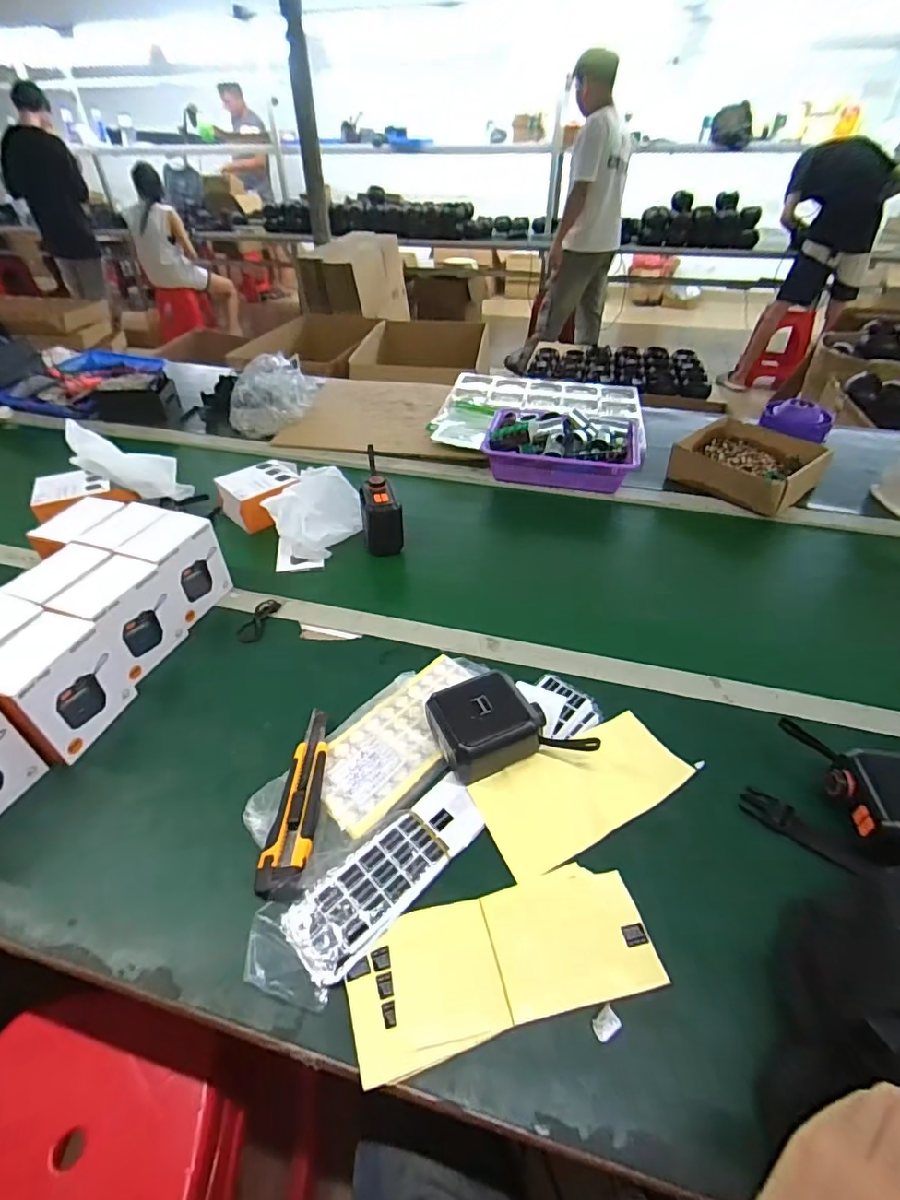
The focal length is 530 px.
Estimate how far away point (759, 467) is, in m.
0.93
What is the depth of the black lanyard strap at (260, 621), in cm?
69.3
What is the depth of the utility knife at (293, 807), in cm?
49.4
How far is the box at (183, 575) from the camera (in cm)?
68.5
